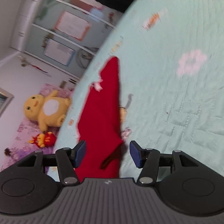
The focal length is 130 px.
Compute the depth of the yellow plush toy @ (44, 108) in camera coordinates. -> 1.39 meters
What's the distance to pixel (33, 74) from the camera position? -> 2.06 meters
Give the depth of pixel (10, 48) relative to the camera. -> 1.99 meters
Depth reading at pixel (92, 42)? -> 2.19 meters
